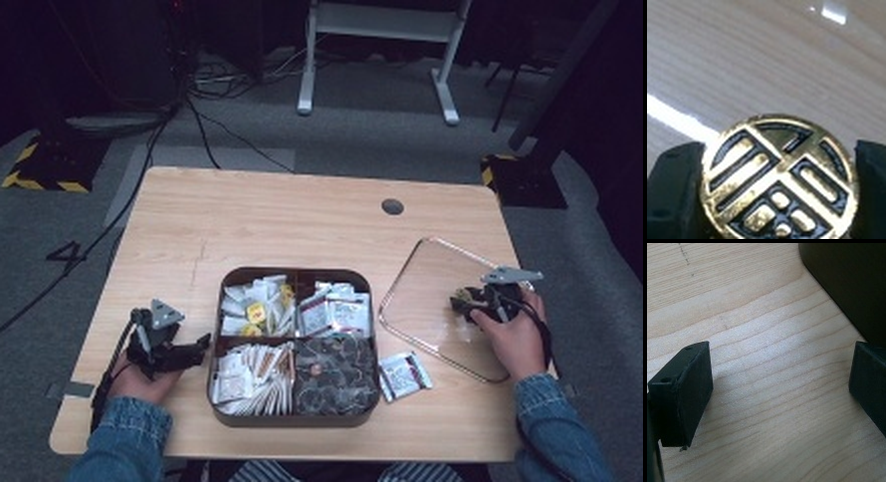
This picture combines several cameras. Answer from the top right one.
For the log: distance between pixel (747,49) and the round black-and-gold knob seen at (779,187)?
0.070 meters

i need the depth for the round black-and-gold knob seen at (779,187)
0.086 meters

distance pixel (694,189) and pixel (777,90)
0.062 meters

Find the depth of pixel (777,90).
0.137 meters

